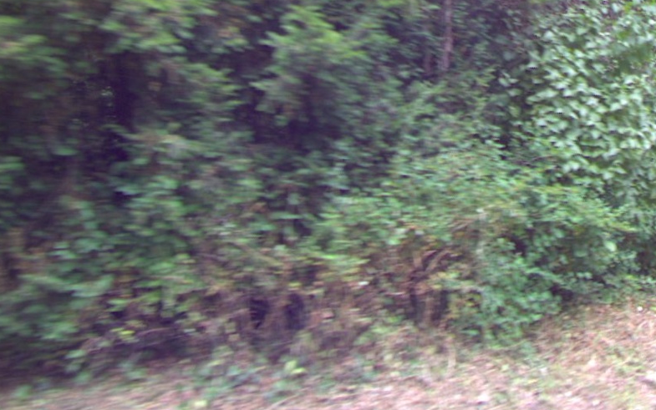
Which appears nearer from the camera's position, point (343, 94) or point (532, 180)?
point (343, 94)

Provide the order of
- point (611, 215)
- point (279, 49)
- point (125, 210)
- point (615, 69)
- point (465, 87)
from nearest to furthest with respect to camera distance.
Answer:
1. point (279, 49)
2. point (125, 210)
3. point (611, 215)
4. point (465, 87)
5. point (615, 69)

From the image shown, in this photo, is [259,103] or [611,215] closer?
[259,103]

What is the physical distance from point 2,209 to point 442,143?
95.7 inches

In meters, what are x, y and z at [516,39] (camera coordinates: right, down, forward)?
(1.31, -1.09, 5.59)

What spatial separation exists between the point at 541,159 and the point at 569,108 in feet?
1.40

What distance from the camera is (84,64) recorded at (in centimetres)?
371

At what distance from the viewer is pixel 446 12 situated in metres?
5.18

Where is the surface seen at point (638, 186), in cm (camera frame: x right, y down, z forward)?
(211, -12, 555)

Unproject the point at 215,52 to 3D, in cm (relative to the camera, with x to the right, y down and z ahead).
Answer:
(-54, -71, 398)

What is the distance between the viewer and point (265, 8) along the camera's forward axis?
13.5 feet

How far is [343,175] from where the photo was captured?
4126 millimetres

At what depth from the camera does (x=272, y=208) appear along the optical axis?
14.0 ft

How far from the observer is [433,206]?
442 cm

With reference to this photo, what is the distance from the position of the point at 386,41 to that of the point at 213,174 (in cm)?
119

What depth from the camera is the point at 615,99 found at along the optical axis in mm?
5133

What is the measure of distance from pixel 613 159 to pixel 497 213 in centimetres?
101

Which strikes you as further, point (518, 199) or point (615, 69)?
point (615, 69)

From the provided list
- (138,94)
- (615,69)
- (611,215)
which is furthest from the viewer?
(615,69)

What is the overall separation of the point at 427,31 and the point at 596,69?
115 cm

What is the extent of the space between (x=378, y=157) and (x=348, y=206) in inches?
18.7

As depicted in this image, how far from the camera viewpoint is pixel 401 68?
5005 millimetres

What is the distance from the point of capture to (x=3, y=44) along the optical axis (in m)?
3.26
